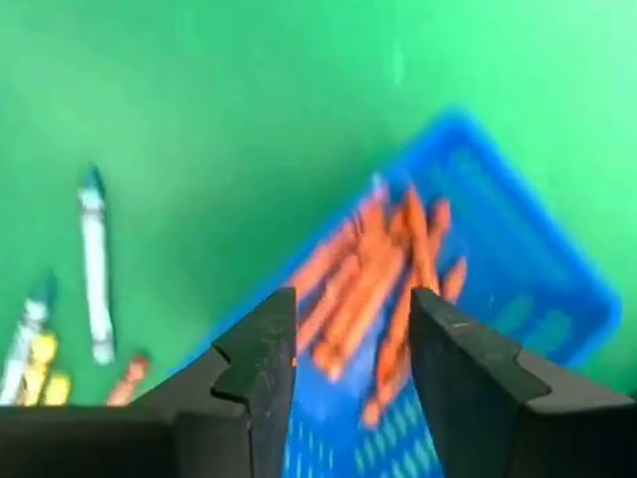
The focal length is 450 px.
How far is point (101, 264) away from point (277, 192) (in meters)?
0.087

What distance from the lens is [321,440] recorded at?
0.221 meters

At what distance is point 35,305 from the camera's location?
205mm

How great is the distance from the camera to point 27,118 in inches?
7.91

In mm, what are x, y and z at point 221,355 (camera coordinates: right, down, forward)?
(-15, 18, 71)

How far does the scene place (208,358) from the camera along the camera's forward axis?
0.070 meters

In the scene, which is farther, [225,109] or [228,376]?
[225,109]

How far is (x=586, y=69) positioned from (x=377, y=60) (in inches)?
4.24

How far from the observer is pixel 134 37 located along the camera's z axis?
0.664 ft

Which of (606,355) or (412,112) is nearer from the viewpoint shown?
(412,112)

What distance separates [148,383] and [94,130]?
0.122 metres

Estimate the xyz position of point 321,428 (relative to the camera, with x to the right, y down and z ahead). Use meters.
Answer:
(0.002, 0.094, 0.225)

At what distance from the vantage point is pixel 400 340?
0.223 m

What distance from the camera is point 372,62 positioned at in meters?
0.215

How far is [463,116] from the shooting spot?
0.162 m

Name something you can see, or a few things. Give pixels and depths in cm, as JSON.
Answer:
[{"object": "blue tray", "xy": [488, 280], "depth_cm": 22.7}]

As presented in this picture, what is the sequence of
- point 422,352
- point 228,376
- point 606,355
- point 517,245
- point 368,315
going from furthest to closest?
point 606,355, point 368,315, point 517,245, point 422,352, point 228,376

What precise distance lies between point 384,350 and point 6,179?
193 mm
